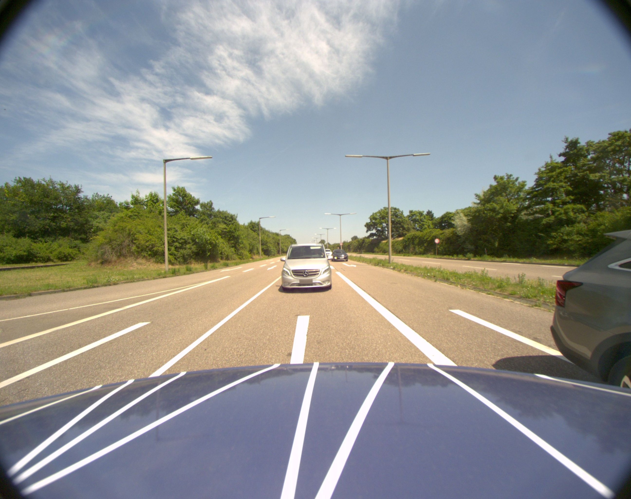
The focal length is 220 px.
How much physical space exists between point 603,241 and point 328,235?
63.5m

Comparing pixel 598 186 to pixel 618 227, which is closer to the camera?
pixel 618 227

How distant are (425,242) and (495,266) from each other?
22886 millimetres

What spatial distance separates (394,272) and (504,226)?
17.4 meters

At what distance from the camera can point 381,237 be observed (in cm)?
6837

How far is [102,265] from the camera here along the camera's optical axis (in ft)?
66.0

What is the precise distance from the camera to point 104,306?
300 inches

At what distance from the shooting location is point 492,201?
22.7m

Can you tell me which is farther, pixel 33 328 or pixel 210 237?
pixel 210 237

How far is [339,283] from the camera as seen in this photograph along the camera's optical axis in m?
10.6

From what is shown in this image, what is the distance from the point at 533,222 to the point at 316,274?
23.7 metres

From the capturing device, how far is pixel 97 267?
19.8 meters

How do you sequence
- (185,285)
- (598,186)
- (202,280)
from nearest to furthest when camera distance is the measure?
1. (185,285)
2. (202,280)
3. (598,186)

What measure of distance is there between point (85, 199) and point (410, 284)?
56.7m

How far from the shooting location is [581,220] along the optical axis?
17.8 m

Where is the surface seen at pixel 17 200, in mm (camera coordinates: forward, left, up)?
(38271, 51727, 8926)

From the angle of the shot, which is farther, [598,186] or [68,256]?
[68,256]

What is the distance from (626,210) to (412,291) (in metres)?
19.9

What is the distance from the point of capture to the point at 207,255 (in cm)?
2681

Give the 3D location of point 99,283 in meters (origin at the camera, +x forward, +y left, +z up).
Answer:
(12.18, 11.96, -1.71)

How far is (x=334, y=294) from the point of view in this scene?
8209mm

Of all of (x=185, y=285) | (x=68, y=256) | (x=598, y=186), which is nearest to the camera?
(x=185, y=285)

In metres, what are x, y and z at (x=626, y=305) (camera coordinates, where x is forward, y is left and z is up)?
(1.75, -2.45, -0.42)
